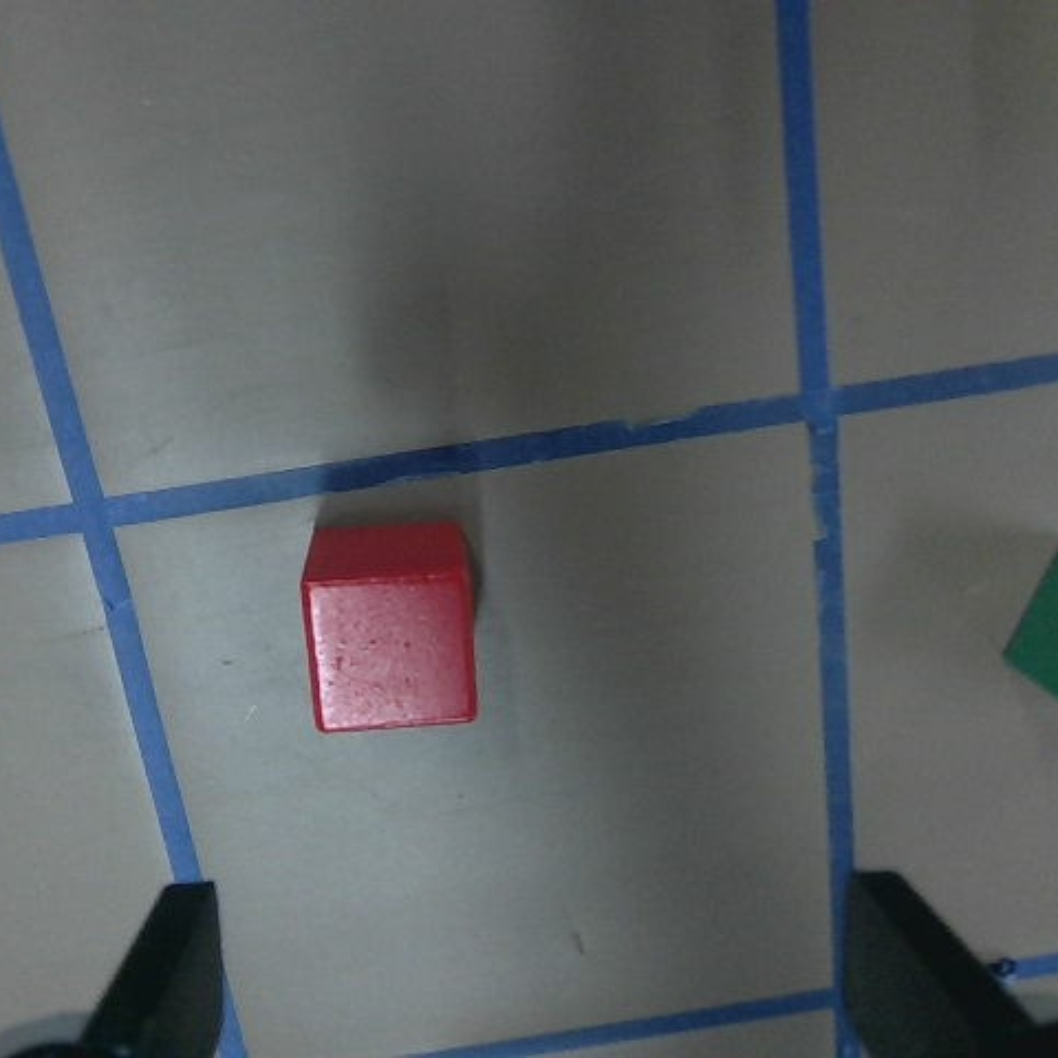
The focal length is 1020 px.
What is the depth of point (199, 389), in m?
0.32
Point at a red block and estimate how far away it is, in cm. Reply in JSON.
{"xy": [386, 589], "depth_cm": 28.7}
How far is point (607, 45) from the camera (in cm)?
29.4
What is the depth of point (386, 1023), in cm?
39.4
